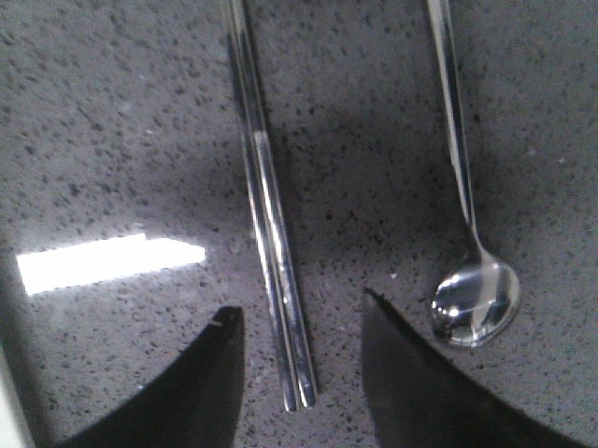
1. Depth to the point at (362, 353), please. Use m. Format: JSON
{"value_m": 0.118}
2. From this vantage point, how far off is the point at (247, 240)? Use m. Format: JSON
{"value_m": 0.177}
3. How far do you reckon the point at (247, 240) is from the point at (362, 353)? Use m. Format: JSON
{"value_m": 0.073}
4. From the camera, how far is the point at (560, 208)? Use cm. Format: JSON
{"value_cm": 18.6}
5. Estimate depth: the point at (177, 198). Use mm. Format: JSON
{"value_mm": 172}
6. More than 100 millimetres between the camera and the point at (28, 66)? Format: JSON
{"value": true}
